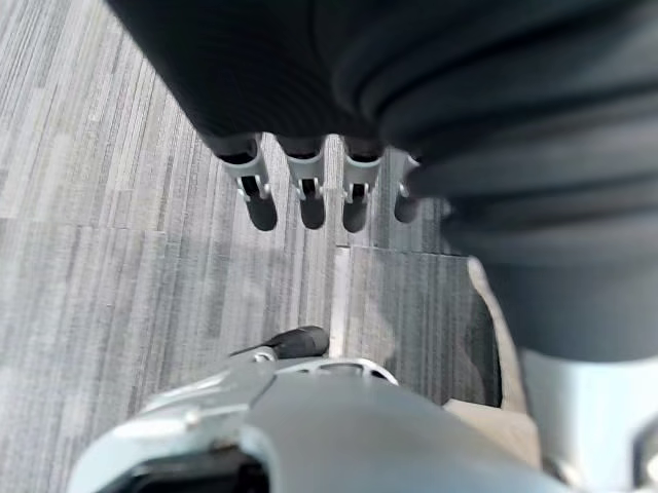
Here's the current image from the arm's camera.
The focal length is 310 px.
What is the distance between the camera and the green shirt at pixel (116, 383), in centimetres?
not in frame
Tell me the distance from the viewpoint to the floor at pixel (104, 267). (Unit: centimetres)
53.4 cm
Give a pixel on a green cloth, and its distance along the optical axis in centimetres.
not visible
